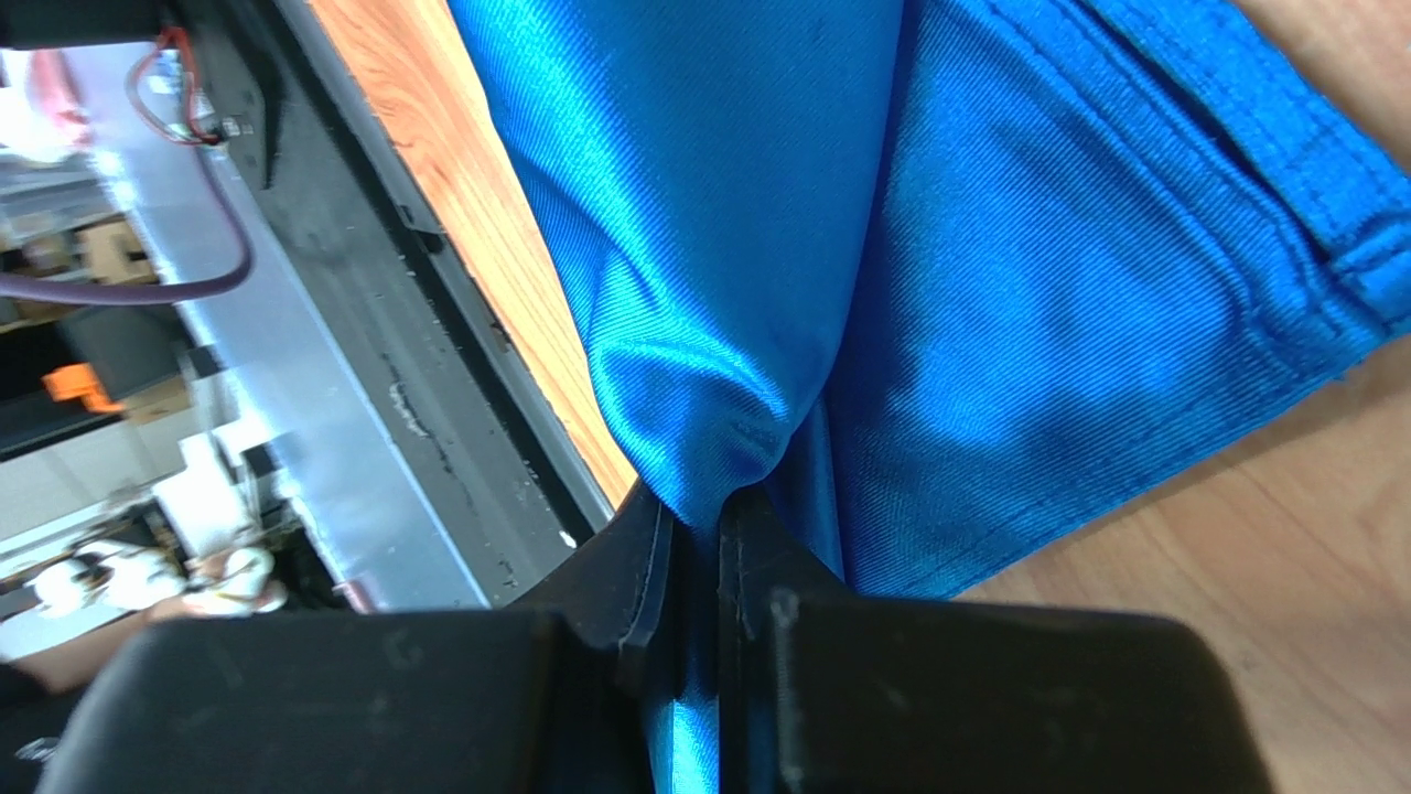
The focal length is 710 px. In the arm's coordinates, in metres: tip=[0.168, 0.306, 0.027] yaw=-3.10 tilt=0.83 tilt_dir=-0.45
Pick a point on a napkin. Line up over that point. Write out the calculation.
Napkin: at (1059, 298)
Going straight down, the gripper lands at: (739, 447)
Error right in the picture ≈ 0.057 m
Error up in the picture ≈ 0.052 m
Picture right, in the arm's axes = (cos(yaw), sin(yaw)) = (cos(-3.10), sin(-3.10)) = (-0.999, -0.042)
Picture up, in the arm's axes = (-sin(yaw), cos(yaw)) = (0.042, -0.999)
Move = error right × picture right + error up × picture up = 0.057 × (-0.999, -0.042) + 0.052 × (0.042, -0.999) = (-0.055, -0.054) m
Goal = tip + move = (0.168, 0.306) + (-0.055, -0.054) = (0.113, 0.252) m
Distance to move = √((-0.055)² + (-0.054)²) = 0.077 m
Lined up to begin with (within 0.02 m)? 0.077 ≥ 0.02, so no
